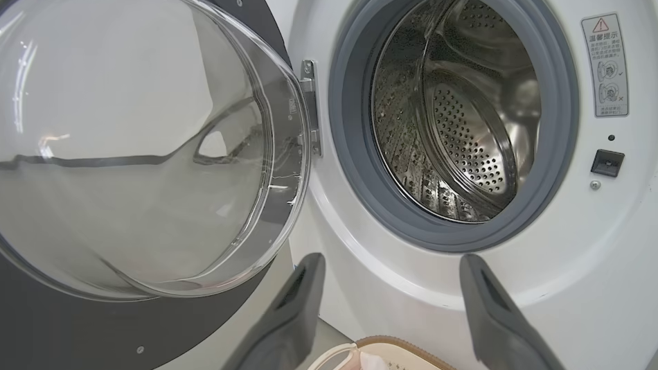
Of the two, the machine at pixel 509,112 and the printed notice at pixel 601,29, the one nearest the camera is the printed notice.
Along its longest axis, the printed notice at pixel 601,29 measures 8.2 cm.
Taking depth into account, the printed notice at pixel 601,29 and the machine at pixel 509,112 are 40.0 cm apart.
